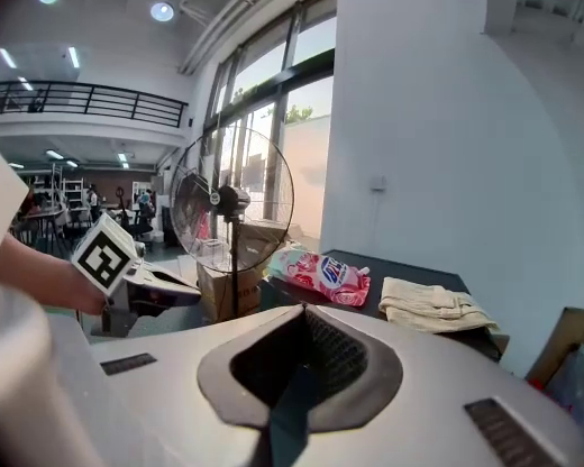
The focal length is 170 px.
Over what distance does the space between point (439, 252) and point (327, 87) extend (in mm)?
1873

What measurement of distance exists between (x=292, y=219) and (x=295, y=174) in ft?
1.640

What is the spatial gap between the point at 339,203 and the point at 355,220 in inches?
6.25

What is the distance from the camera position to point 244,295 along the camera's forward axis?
1.422 metres

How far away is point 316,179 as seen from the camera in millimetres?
1627

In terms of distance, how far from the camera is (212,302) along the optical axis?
4.136 ft

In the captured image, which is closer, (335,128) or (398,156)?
(398,156)

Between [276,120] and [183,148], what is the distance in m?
3.181

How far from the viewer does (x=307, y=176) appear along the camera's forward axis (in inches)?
66.95

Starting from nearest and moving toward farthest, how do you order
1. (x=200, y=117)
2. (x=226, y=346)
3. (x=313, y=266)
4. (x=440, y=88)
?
(x=226, y=346)
(x=313, y=266)
(x=440, y=88)
(x=200, y=117)

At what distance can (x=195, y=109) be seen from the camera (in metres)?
3.109

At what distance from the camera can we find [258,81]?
2.078 m

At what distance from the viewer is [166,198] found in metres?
3.764

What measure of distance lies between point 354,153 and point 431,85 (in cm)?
66.9

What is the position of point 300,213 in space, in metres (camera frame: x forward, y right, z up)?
(1.803, 0.089, 0.210)

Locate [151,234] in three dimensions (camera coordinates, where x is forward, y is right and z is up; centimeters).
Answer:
(303.8, -294.7, -4.4)

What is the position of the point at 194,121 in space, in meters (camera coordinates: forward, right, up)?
(3.151, -2.250, 2.481)

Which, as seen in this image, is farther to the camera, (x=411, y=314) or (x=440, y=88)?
(x=440, y=88)

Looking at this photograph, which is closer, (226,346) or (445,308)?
(226,346)

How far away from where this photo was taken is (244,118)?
2.342 metres

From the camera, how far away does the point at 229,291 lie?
1.267m

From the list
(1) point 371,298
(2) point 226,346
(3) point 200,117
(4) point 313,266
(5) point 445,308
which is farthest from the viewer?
(3) point 200,117

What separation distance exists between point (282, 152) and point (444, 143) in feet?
5.402
